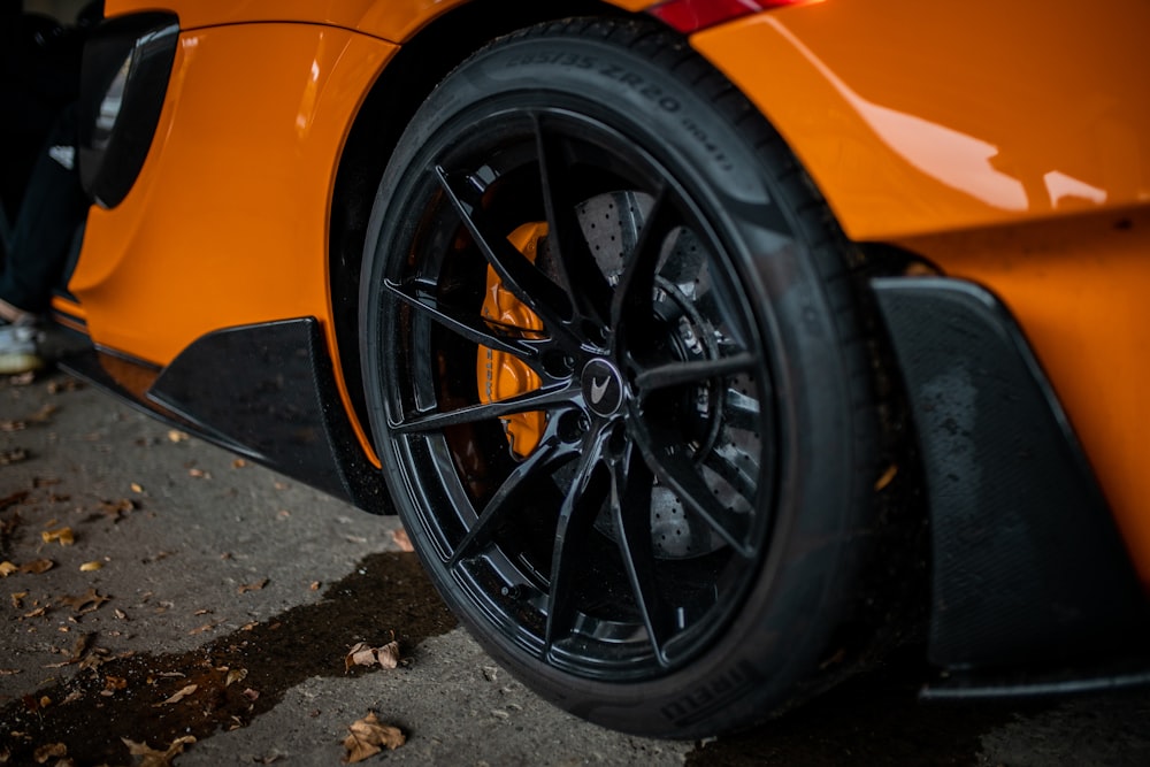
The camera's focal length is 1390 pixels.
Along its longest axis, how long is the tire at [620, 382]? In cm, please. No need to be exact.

68 cm

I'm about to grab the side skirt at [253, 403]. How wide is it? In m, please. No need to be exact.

0.16 m

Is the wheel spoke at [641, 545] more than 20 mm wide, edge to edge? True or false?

True

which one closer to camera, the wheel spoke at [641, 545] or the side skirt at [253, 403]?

The wheel spoke

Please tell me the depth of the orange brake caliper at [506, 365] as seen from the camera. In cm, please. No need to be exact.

145 cm

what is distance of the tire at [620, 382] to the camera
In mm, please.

1283 mm

